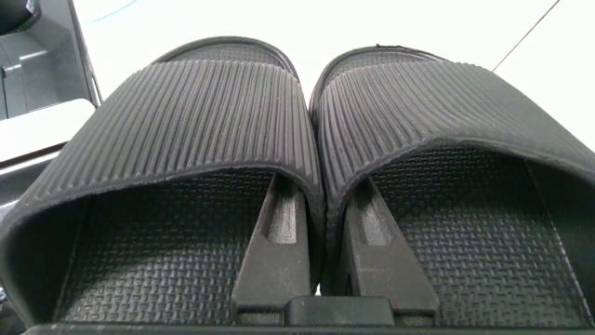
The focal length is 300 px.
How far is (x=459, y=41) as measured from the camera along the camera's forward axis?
40.8 centimetres

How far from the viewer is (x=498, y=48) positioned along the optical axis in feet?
1.31

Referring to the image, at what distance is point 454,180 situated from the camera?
113mm

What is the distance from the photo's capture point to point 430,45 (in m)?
0.41

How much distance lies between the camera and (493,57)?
406 mm

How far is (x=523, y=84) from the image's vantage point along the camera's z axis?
386 mm
